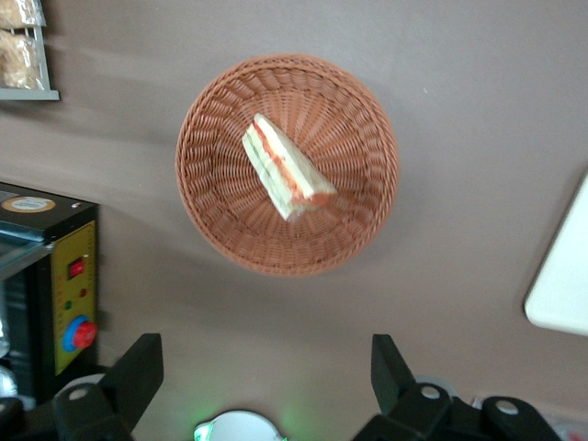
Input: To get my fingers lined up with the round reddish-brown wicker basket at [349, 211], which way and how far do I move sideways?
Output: Seen from the wrist camera, the round reddish-brown wicker basket is offset from the fingertips by 9.1 cm right.
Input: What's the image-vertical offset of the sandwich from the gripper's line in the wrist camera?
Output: The up/down offset of the sandwich from the tool axis, in the tool frame, is 7.3 cm up.
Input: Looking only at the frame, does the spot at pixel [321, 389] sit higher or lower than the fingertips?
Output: In the frame, the spot at pixel [321, 389] appears lower than the fingertips.
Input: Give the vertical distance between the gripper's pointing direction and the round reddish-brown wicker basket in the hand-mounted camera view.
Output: In the gripper frame, the vertical correction needed to align with the round reddish-brown wicker basket is 1.2 cm up.
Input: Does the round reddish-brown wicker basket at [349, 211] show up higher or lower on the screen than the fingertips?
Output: In the image, the round reddish-brown wicker basket at [349, 211] appears higher than the fingertips.
